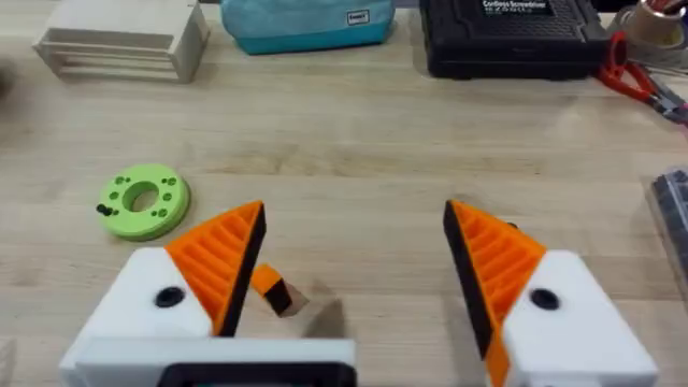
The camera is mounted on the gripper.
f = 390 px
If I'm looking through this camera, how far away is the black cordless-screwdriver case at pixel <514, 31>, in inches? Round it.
Approximately 20 in.
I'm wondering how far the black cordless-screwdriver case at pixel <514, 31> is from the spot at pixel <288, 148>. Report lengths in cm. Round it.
Approximately 32 cm.
